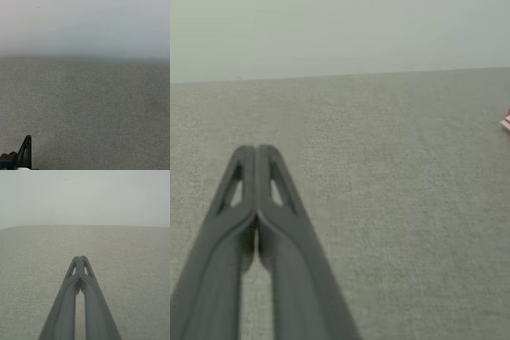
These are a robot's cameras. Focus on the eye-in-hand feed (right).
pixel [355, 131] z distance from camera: 13.8 inches.
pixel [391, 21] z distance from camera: 24.0 inches.
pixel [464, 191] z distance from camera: 11.6 inches.
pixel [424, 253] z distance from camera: 9.8 inches.
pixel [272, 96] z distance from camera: 16.4 inches.
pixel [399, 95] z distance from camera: 16.5 inches.
